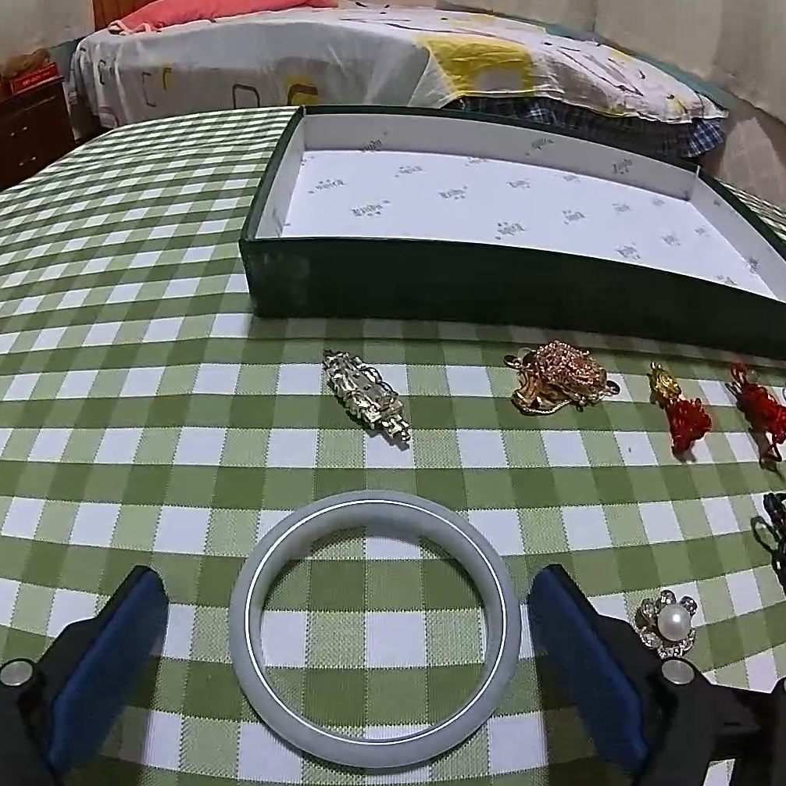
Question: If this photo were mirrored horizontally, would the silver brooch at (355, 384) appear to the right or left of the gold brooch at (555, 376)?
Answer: Right

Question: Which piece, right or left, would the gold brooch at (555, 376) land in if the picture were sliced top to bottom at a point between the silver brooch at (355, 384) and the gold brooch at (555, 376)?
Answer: Right

